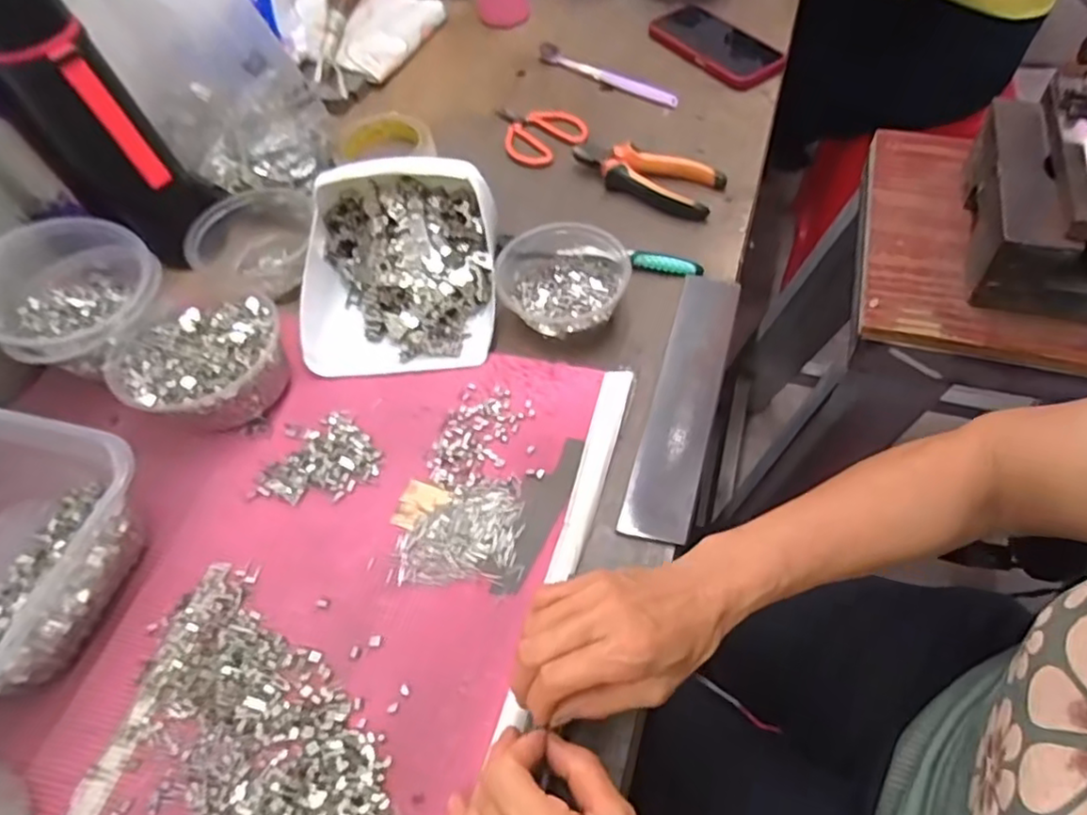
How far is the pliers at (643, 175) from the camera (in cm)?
64.9
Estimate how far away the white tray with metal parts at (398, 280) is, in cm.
54.1
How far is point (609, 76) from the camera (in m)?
0.74
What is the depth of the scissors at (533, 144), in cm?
69.7
